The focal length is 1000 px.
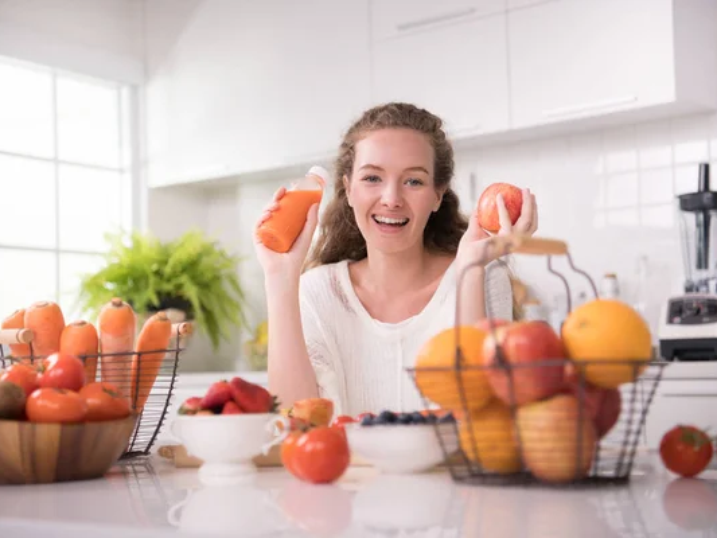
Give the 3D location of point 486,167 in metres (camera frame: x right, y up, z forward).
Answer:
(0.52, 0.41, 4.06)

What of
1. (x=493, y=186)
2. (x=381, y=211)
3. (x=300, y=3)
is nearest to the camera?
(x=493, y=186)

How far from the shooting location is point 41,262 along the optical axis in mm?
4443

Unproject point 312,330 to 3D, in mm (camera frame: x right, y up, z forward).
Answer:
(-108, -145, 2363)

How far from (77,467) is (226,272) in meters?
3.44

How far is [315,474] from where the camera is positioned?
1169mm

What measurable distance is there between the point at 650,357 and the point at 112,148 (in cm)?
414

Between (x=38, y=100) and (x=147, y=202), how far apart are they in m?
0.68

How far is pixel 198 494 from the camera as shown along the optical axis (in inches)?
44.5

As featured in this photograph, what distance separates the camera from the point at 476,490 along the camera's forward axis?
41.9 inches

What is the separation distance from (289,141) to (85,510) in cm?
334

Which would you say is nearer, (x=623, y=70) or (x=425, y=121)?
(x=425, y=121)

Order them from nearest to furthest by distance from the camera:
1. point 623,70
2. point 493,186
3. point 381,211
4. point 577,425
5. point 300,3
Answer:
point 577,425
point 493,186
point 381,211
point 623,70
point 300,3

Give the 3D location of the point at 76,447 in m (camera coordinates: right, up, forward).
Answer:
(-0.36, -0.23, 1.27)

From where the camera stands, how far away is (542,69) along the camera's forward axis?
3.54 meters

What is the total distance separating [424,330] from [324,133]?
6.66ft

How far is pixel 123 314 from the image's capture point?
1485mm

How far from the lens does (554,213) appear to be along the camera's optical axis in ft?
12.7

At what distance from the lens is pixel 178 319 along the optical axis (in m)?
4.32

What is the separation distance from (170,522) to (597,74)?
2.80 m

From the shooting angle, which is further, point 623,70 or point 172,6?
point 172,6

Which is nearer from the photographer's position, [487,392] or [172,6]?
[487,392]

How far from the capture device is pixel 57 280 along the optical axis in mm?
4505
